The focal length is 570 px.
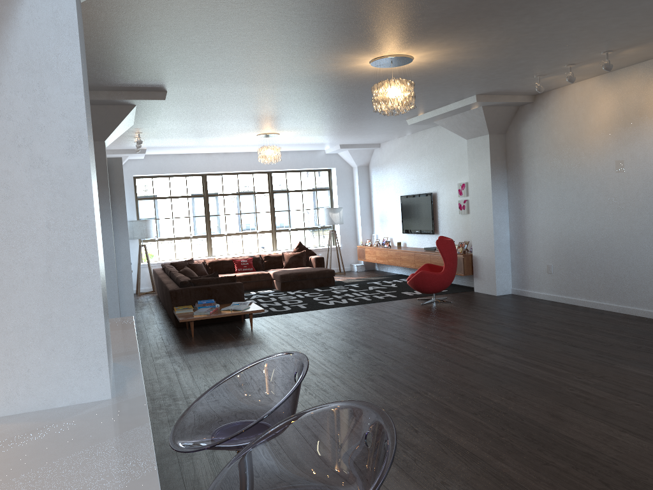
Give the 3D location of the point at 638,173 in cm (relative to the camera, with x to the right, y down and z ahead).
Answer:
(370, -84, 671)

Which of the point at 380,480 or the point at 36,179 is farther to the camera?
the point at 36,179

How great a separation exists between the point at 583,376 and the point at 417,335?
215 centimetres

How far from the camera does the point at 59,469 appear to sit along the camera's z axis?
1541 mm

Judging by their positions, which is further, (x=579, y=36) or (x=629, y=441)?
(x=579, y=36)

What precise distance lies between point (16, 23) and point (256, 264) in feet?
33.7

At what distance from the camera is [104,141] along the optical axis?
6913 mm

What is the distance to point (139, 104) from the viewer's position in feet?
21.8

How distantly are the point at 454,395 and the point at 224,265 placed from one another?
8142 millimetres

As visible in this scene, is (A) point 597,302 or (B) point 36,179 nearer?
(B) point 36,179

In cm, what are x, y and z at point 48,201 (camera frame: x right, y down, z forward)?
(-100, -16, 204)

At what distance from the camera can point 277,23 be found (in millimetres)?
4389

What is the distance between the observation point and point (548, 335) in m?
6.17

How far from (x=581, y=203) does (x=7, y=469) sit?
7.47m

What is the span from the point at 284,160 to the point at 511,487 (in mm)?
11081

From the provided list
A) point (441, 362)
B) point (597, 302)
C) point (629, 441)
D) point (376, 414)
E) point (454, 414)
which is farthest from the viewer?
point (597, 302)

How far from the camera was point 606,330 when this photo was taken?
6.23 metres

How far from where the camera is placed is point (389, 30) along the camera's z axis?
15.6 feet

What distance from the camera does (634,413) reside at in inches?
152

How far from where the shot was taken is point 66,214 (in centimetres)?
206

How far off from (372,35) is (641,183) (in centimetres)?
394

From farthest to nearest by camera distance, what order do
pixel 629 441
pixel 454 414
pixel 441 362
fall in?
pixel 441 362 → pixel 454 414 → pixel 629 441

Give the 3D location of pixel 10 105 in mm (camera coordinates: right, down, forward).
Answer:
(-1111, -490, 1989)
